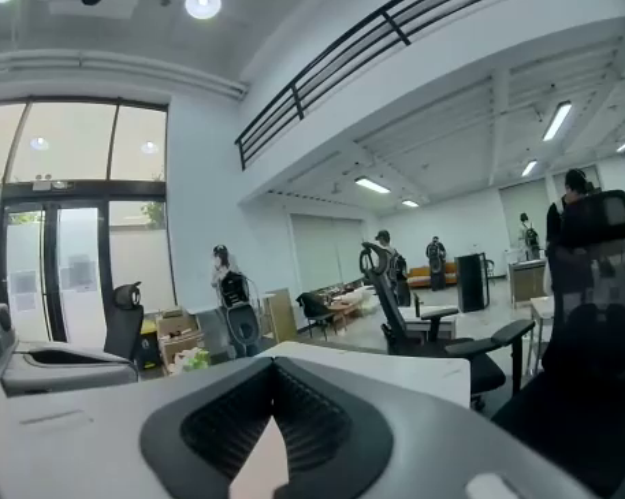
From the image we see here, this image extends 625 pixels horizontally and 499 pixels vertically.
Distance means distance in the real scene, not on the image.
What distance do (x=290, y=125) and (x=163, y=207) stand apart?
7.574 feet

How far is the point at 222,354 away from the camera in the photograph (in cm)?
237.3

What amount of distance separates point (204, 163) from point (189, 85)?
5.288 feet

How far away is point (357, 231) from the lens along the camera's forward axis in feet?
20.15

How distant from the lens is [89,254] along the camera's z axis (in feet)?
5.85

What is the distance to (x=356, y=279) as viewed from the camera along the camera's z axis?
573.4 centimetres

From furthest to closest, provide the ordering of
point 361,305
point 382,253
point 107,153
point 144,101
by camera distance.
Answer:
point 361,305, point 144,101, point 107,153, point 382,253

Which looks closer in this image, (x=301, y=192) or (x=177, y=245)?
(x=177, y=245)

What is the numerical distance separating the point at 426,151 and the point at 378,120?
5.351 ft

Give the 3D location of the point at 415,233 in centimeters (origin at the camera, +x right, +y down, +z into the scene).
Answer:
(282.8, -45.5, 552.4)

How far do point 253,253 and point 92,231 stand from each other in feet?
8.41

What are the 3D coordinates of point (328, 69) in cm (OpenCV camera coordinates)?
(28.8, -221.5, 210.0)

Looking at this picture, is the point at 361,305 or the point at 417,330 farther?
the point at 361,305

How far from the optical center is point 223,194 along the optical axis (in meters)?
3.23

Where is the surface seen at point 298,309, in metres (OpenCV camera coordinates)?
(-0.249, 1.183, 3.934)

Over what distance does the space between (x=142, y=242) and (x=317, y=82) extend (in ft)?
10.79

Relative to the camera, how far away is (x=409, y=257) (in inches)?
226.90

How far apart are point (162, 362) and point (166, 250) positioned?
5.370 feet

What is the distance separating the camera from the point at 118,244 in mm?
2106

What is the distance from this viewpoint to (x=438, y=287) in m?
5.04

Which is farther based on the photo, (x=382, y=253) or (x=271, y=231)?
(x=271, y=231)

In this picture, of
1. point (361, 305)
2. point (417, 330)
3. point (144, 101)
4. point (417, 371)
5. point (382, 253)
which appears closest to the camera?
point (417, 371)

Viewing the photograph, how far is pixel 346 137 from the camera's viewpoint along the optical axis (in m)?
2.10
